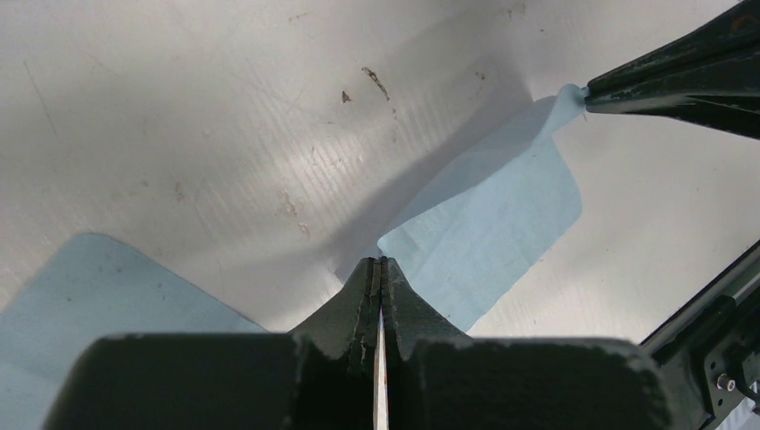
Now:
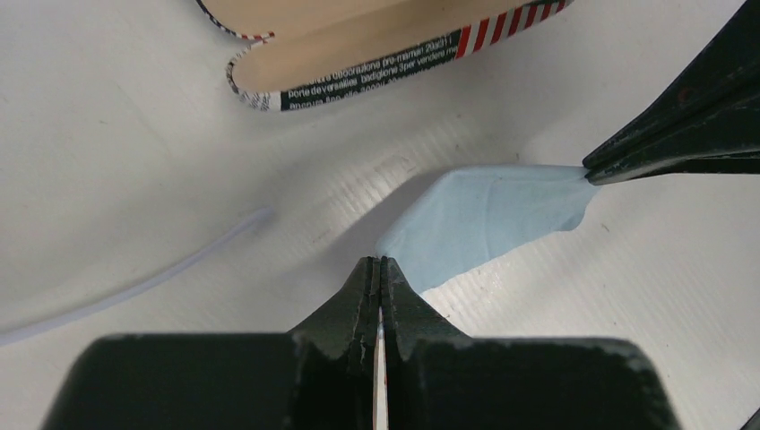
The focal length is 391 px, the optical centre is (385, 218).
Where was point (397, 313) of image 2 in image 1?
on the gripper
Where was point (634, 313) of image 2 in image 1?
[587, 209]
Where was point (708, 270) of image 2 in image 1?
[651, 186]
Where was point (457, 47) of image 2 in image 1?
out of view
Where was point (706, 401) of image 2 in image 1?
[622, 309]
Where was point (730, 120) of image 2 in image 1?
moved
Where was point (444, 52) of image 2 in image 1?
out of view
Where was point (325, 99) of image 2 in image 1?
out of view
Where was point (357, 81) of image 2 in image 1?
out of view
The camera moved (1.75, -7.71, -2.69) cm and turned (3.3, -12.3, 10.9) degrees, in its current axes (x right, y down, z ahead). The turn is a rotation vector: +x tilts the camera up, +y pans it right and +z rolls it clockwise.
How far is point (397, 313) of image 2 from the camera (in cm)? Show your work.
Match in image 1: it moves with the camera, so can't triangulate
Depth by eye ≈ 9.0 cm
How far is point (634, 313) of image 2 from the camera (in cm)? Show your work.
Match in image 1: (587, 209)
Lens distortion: small
With the camera's turn undone = (587, 209) rotated by (-3.3, 12.3, -10.9) degrees = (703, 179)
Disparity in y = 179 − 313 = -134 px
Pixels from centre = 179 − 218 = -39 px
Depth = (focal length × move down − pixels from centre × move ahead) / disparity = (391 × (-7.71) − (-39) × (-2.69)) / (-134) = (-3014.61 − 104.91) / (-134) = -3119.52 / (-134) = 23.3 cm
